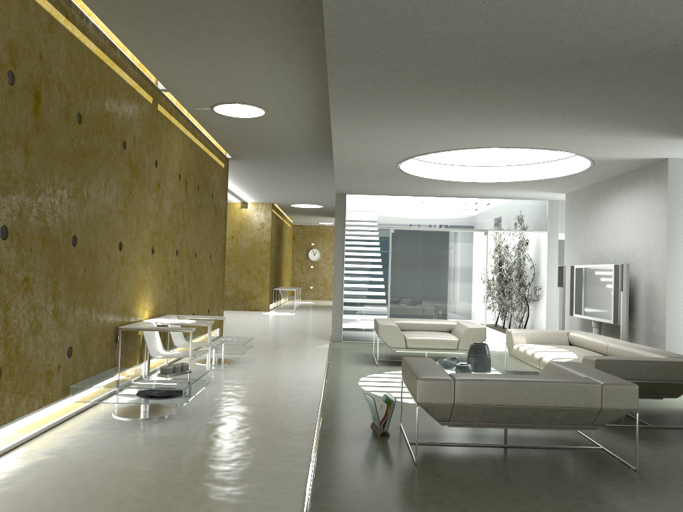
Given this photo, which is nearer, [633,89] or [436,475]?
[436,475]

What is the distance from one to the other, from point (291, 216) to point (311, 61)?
651 inches

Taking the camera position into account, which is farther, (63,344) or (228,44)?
(228,44)

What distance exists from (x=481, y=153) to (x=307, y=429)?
4999 mm

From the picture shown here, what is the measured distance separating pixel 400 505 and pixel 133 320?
3.96 metres

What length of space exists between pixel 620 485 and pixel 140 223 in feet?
16.5

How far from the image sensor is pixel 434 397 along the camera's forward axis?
154 inches

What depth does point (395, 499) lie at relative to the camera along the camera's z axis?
3312 mm

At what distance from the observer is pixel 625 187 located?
7.89 m

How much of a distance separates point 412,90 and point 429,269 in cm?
642

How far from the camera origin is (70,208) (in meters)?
4.70

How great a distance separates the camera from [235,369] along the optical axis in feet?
24.3

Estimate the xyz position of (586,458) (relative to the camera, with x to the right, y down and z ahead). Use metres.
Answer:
(1.73, 1.43, 4.17)

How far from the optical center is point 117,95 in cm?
561

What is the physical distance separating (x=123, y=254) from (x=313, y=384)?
97.2 inches

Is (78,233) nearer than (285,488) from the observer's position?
No

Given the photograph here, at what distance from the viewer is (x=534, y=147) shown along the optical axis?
654 cm

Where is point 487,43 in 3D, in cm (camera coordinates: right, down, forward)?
(90, -131, 365)

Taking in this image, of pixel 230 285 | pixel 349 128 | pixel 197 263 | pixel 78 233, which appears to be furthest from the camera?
pixel 230 285

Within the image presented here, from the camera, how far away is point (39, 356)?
429 centimetres

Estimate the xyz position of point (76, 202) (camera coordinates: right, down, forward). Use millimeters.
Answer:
(-2153, -436, 4803)

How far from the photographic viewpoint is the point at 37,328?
4.25 metres

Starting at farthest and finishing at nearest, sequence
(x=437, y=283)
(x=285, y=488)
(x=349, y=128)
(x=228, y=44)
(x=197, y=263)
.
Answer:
(x=437, y=283), (x=197, y=263), (x=349, y=128), (x=228, y=44), (x=285, y=488)
